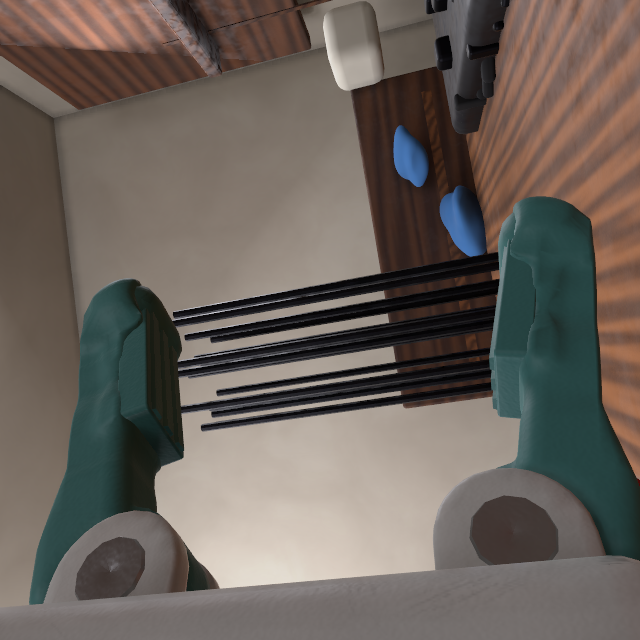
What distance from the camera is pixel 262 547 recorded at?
7.182ft

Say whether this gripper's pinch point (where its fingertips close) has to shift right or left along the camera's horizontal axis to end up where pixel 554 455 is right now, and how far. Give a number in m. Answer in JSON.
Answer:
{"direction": "right", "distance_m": 0.028}

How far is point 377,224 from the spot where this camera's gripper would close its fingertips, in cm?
166.5

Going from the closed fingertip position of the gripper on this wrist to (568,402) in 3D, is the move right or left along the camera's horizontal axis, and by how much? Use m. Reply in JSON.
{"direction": "right", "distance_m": 0.032}

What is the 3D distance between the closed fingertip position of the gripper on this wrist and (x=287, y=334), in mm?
2102

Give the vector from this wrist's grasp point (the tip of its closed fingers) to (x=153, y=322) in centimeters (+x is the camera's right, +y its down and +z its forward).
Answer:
(-3.6, 1.0, -0.7)

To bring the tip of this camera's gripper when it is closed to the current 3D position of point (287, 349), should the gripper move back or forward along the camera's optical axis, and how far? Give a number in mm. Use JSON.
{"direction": "forward", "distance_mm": 1001}

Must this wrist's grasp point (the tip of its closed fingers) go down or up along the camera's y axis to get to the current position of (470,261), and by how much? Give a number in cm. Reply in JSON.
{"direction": "up", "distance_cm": 10.8}

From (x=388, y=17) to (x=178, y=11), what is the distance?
3.027 ft

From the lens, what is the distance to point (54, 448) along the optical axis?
212.5 cm

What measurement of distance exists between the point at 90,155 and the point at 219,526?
168.3 cm

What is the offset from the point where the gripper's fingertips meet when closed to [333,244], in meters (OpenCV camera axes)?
(0.052, -0.292, 2.083)

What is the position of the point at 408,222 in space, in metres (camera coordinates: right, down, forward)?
(0.277, -0.306, 1.734)

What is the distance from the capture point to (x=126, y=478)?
8.7 cm

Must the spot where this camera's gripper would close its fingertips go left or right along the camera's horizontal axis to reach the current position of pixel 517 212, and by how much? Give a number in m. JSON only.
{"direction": "right", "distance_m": 0.035}

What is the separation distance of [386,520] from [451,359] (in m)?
1.060

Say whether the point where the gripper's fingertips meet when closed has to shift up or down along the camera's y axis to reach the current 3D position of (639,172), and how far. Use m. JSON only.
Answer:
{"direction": "up", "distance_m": 0.128}

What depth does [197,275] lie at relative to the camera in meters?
2.308

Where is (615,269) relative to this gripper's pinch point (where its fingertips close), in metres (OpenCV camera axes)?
(0.329, -0.047, 0.496)

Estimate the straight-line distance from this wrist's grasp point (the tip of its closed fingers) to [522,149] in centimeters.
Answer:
95.4
